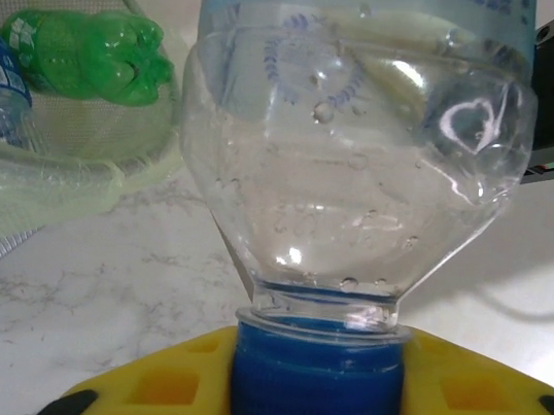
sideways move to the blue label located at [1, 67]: Left 7.8 in
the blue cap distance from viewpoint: 2.7 in
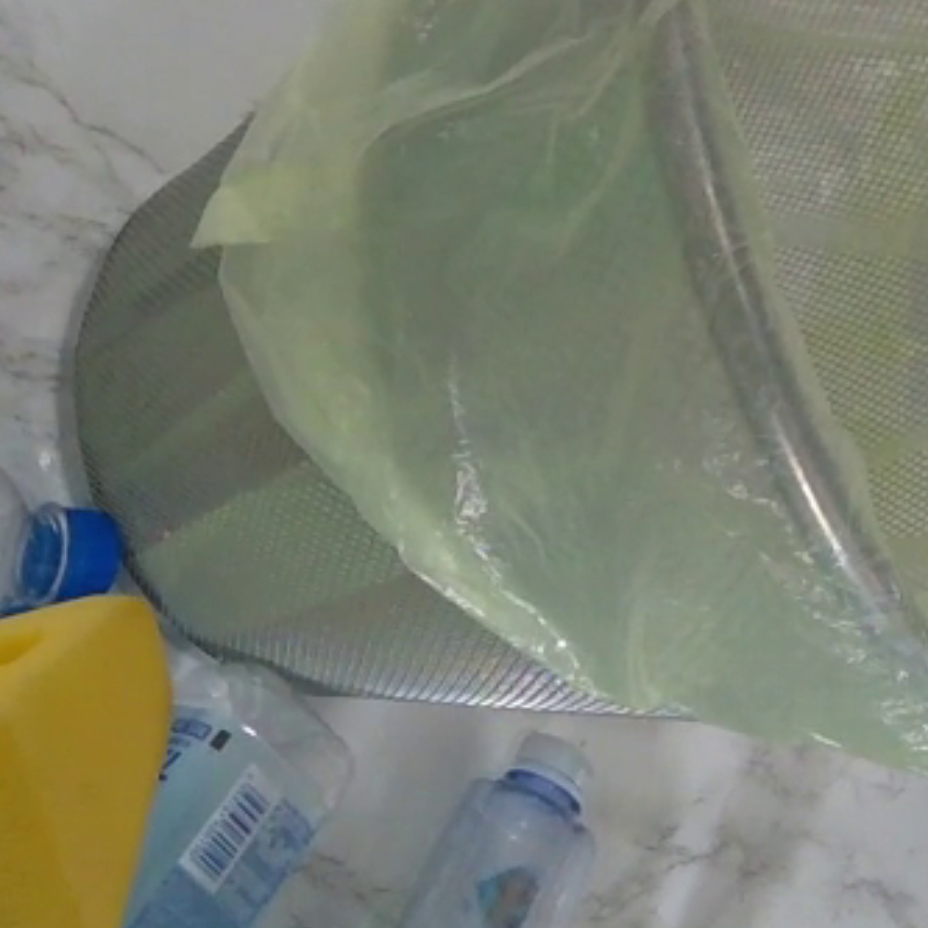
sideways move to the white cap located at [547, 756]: Left 0.5 in
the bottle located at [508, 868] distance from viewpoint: 17.4 in
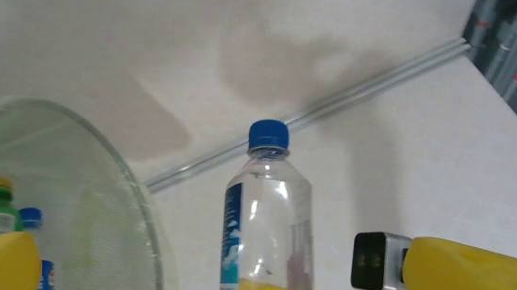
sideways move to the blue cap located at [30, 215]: Left 9.4 in
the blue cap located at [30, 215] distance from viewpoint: 17.8 in
